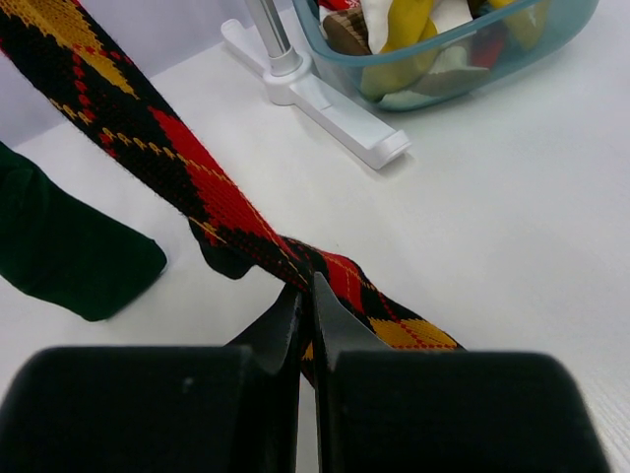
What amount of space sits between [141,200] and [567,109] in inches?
14.87

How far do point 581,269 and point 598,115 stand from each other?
0.13 metres

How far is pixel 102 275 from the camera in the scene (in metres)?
0.28

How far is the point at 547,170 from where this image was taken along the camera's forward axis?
26.0 centimetres

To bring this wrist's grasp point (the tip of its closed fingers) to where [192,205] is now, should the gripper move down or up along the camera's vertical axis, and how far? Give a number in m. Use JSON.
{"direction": "up", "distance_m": 0.028}

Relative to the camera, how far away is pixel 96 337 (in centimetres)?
29.3

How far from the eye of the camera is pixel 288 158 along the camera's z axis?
1.150 ft

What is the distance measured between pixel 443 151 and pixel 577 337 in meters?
0.16

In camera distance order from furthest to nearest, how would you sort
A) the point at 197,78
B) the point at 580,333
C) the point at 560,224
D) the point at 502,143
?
the point at 197,78 → the point at 502,143 → the point at 560,224 → the point at 580,333

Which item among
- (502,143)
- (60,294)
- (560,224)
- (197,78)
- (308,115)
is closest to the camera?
(560,224)

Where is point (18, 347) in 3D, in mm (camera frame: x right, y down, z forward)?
(-243, 89, 312)

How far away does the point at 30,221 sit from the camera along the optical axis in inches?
9.17

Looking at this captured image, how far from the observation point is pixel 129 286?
11.60 inches

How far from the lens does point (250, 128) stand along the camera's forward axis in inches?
15.63

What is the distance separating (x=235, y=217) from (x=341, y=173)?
0.21m

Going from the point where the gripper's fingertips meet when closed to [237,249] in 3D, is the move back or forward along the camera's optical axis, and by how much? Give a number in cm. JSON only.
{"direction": "back", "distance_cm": 3.3}

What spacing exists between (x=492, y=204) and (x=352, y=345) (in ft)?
0.70

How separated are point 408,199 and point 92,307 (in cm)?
24.7

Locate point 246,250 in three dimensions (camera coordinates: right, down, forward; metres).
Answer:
(-0.021, 0.004, 0.116)

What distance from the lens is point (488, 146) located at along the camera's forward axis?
0.948 feet

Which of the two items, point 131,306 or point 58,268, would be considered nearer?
point 58,268

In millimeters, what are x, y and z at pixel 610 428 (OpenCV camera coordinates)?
(132, 85, 172)

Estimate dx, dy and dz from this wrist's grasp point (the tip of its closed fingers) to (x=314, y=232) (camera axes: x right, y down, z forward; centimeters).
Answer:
(0.2, -2.3, 14.1)

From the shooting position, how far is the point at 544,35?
28.1 centimetres

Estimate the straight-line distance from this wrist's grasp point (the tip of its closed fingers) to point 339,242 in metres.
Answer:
0.13

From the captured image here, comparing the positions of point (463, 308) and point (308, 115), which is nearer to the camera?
point (463, 308)

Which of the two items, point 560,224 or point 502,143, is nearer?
point 560,224
